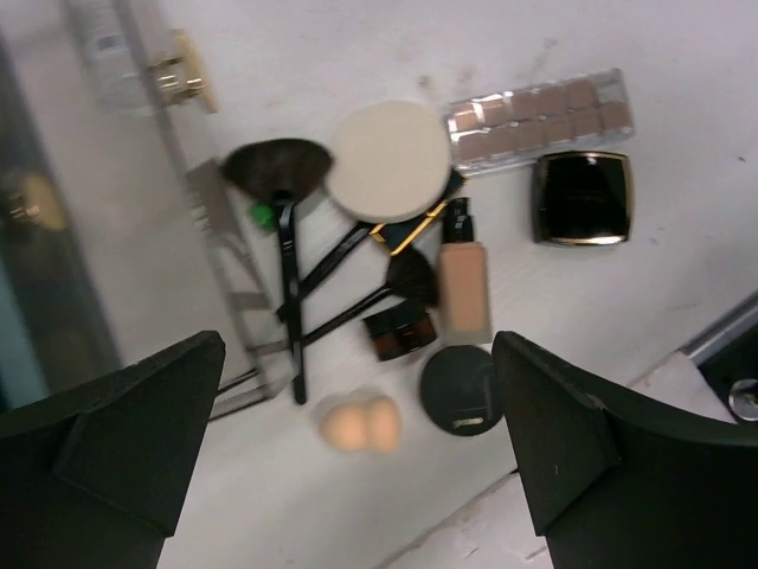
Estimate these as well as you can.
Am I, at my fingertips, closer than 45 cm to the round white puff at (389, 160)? yes
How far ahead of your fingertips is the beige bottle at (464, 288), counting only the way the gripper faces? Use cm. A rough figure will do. 11 cm
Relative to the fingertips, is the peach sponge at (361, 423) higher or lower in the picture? lower
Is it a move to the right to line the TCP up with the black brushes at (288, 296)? no
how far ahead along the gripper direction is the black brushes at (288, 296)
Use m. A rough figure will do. 0.12 m
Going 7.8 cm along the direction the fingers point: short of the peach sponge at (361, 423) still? no
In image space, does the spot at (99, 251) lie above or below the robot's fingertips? above
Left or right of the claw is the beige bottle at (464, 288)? right
